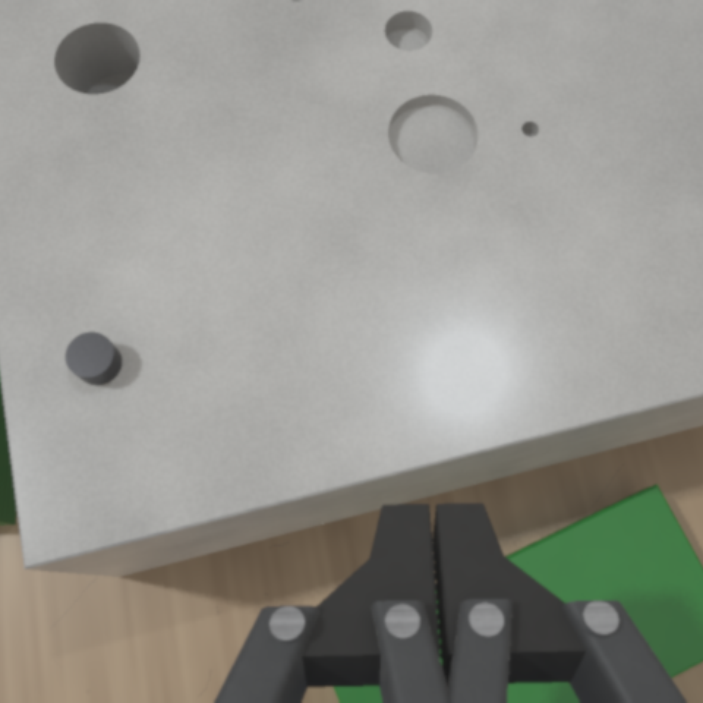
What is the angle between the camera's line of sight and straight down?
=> 17°.
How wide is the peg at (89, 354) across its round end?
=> 0.010 metres.
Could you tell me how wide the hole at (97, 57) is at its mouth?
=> 0.021 metres.
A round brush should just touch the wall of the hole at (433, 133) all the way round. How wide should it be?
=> 0.021 metres.
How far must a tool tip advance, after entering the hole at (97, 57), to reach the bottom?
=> 0.020 metres.
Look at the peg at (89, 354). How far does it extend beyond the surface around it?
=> 0.007 metres.
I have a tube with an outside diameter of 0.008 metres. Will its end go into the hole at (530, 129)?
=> No.
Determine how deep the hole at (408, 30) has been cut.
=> 0.006 metres.
